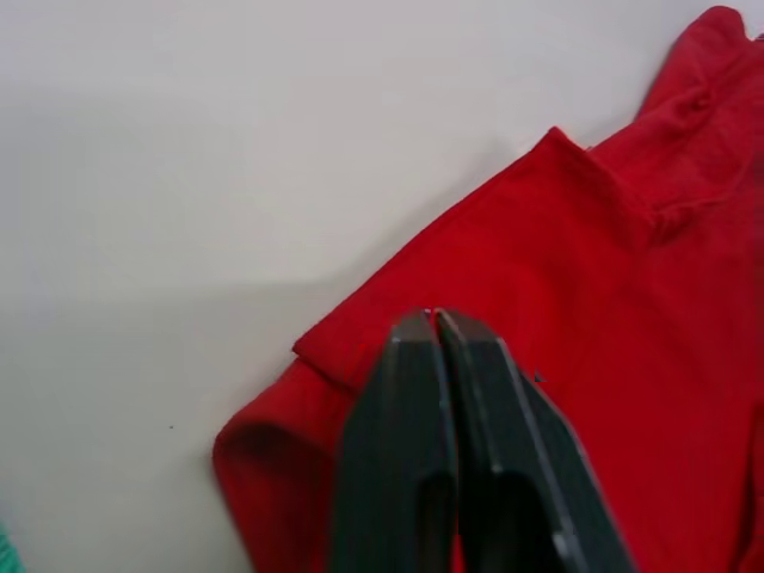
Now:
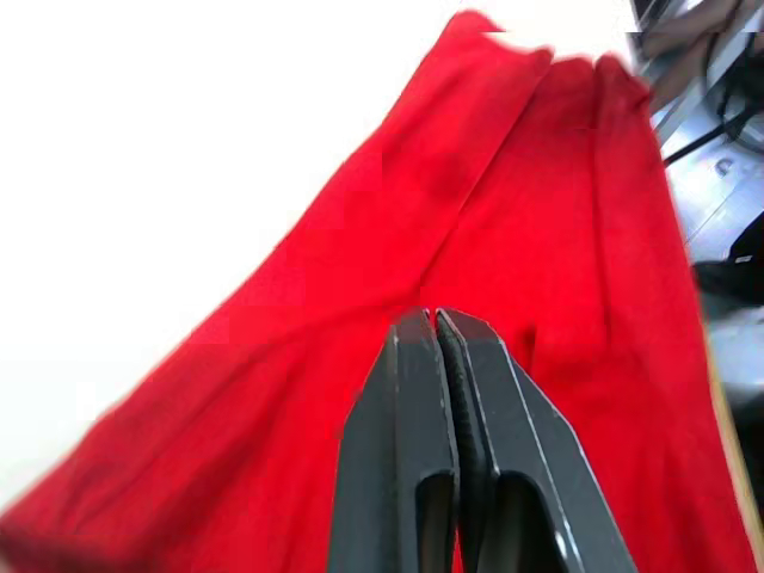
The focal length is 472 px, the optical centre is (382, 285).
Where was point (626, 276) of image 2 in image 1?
out of view
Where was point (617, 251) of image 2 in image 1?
out of view
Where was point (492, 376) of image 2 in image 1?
on the gripper
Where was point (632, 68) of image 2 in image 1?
out of view
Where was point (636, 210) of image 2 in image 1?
out of view
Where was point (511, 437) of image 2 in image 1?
on the gripper
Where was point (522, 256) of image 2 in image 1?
out of view
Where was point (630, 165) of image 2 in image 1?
out of view
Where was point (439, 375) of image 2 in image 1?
on the gripper
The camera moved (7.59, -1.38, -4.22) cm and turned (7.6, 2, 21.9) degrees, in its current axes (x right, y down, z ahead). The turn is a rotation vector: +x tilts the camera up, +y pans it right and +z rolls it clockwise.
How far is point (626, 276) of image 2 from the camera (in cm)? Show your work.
Match in image 1: out of view, so can't triangulate
Depth by eye: about 22.1 cm
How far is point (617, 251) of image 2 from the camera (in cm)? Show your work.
Match in image 1: out of view, so can't triangulate
Depth by eye: about 22.8 cm
